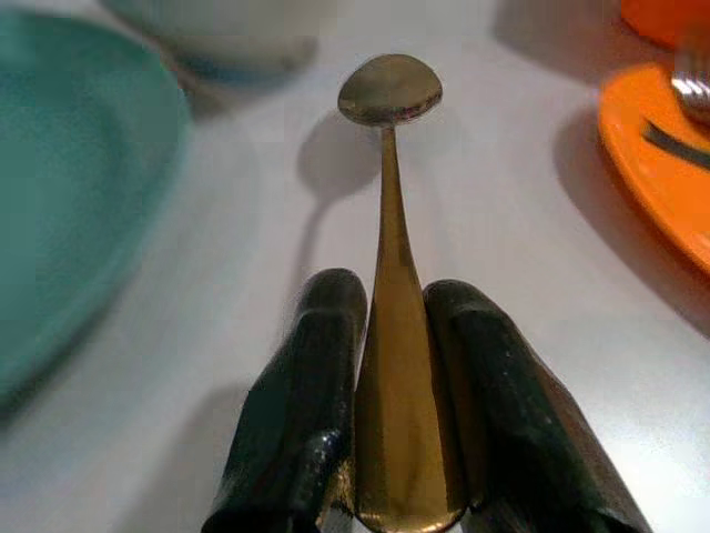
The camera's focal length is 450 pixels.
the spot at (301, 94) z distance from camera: 218 mm
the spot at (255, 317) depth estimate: 144 mm
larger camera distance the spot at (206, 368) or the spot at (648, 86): The spot at (648, 86)
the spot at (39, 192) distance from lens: 165 mm
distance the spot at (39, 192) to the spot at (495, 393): 176 mm
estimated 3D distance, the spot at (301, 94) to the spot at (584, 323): 160 mm
